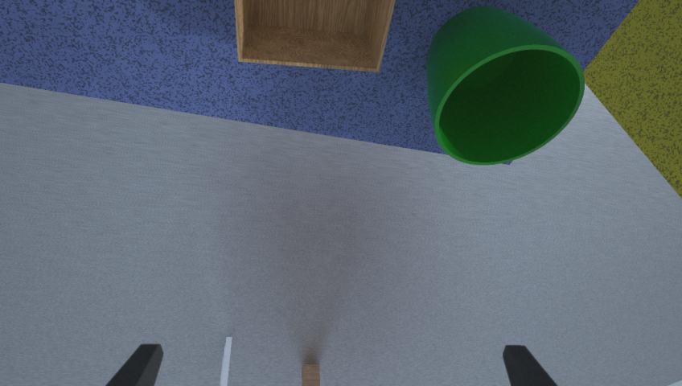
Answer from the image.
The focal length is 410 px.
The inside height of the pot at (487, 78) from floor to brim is 11.1 cm.
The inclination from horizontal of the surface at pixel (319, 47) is 90°.
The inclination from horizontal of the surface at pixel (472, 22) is 79°.
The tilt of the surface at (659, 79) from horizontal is 90°.
